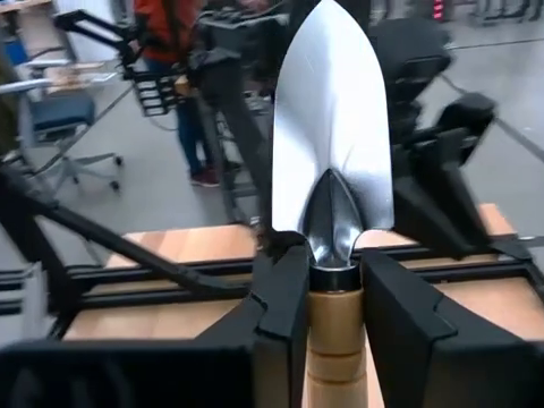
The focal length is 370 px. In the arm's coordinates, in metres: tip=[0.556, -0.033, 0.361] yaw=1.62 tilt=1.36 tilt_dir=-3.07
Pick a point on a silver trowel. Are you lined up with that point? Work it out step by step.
Silver trowel: pixel (331, 135)
Going straight down, the gripper lands at: (339, 266)
Offset right in the picture ≈ 0.001 m
Offset up in the picture ≈ 0.015 m
Picture right, in the arm's axes = (cos(yaw), sin(yaw)) = (cos(1.62), sin(1.62)) = (-0.049, 0.999)
Picture up, in the arm's axes = (-sin(yaw), cos(yaw)) = (-0.999, -0.049)
Move = offset right × picture right + offset up × picture up = 0.001 × (-0.049, 0.999) + 0.015 × (-0.999, -0.049) = (-0.015, 0.000) m
Target = tip + move = (0.556, -0.033) + (-0.015, 0.000) = (0.541, -0.033) m
Length of the move = √((-0.015)² + 0.000²) = 0.015 m
Lined up (within 0.02 m)? 0.015 < 0.02, so yes
